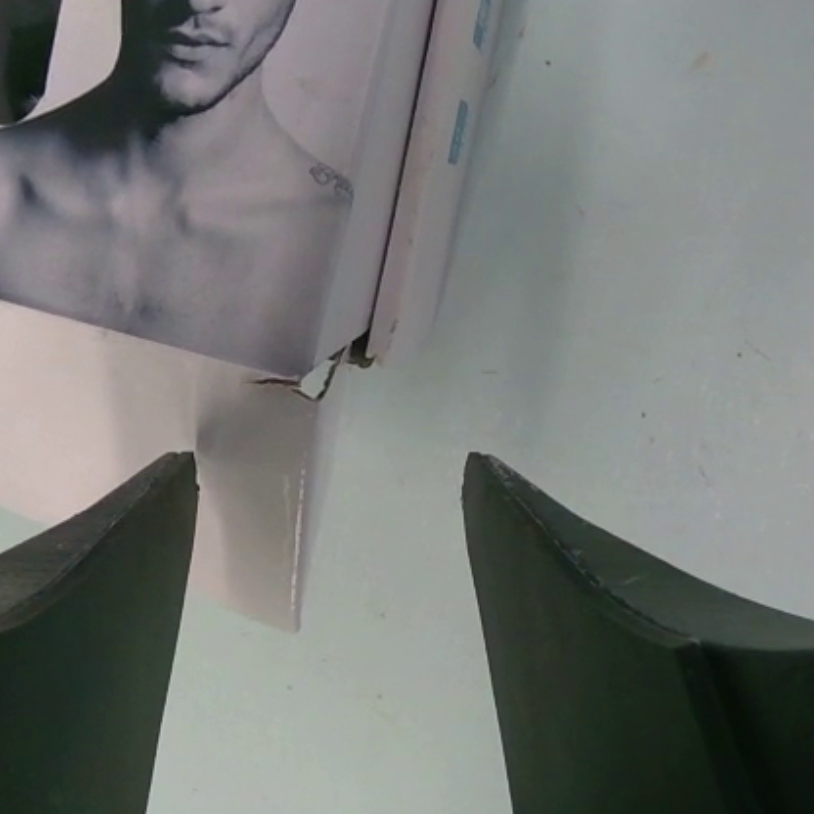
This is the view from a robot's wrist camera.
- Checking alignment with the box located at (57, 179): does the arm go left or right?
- Left for the box located at (57, 179).
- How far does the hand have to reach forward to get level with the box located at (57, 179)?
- Approximately 5.8 centimeters.
